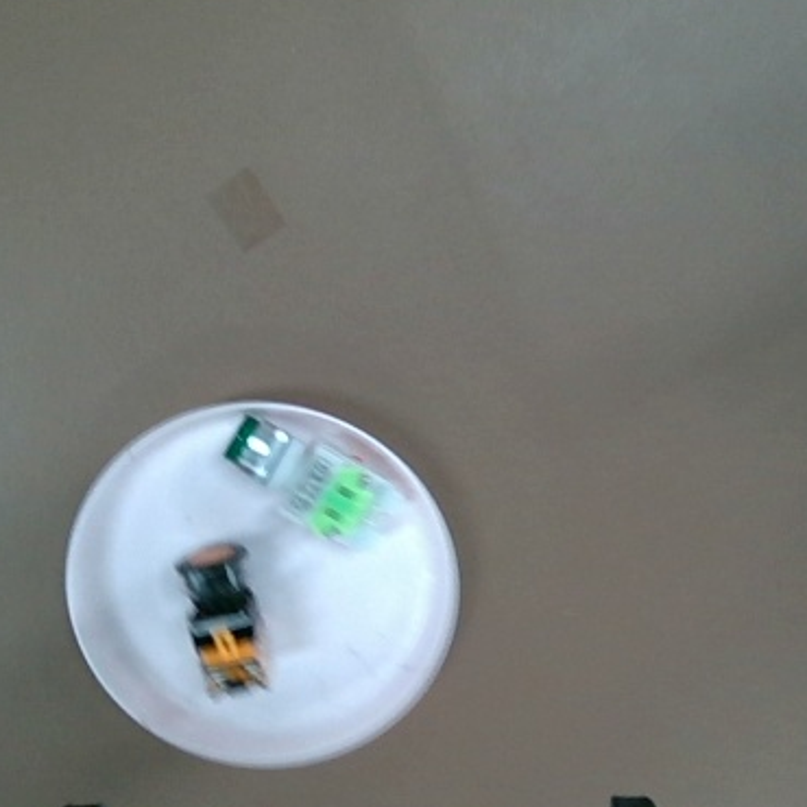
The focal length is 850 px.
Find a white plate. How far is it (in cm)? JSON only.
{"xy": [354, 620], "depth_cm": 43.2}
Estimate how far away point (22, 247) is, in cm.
37.5
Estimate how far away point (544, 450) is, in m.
0.419
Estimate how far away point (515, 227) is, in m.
0.391
